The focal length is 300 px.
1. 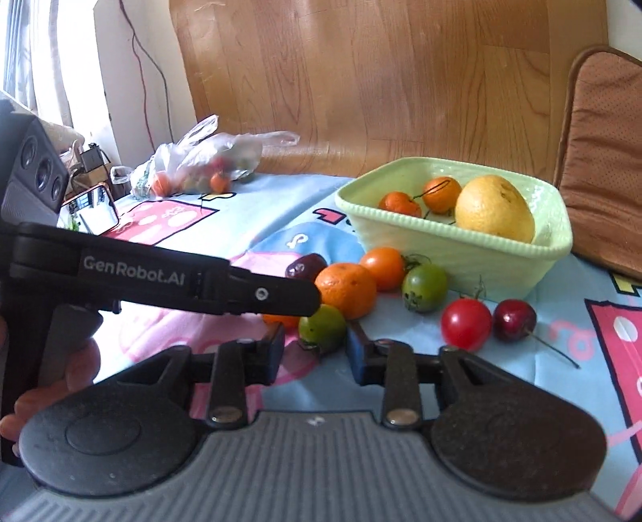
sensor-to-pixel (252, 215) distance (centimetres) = 33.1
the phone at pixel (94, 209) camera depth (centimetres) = 34.9
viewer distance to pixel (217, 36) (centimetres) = 43.0
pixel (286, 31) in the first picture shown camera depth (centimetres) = 36.9
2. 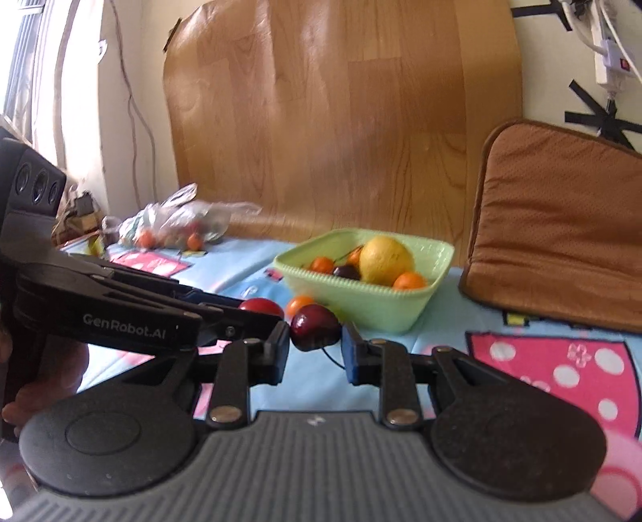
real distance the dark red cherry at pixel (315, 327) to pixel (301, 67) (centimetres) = 46.9
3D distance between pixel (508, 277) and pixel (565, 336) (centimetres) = 13.3
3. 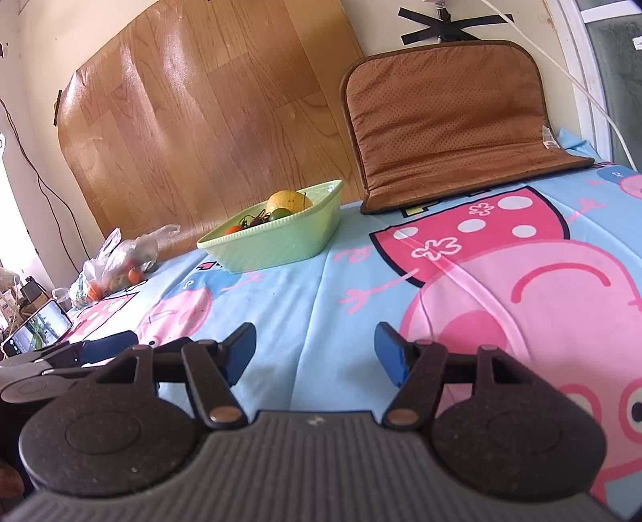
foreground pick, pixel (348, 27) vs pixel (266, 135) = pixel (348, 27)
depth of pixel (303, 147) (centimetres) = 50.4
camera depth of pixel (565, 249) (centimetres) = 16.3
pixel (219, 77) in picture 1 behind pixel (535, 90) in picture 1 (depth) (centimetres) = 24.7
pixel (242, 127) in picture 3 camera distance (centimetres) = 48.8
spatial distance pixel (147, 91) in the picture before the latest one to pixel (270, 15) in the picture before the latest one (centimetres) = 44.6
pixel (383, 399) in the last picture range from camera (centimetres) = 13.5
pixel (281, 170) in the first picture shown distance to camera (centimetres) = 47.6
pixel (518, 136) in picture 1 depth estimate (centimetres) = 29.2
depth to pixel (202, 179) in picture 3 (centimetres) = 55.4
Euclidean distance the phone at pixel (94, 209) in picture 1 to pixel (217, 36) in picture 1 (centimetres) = 38.4
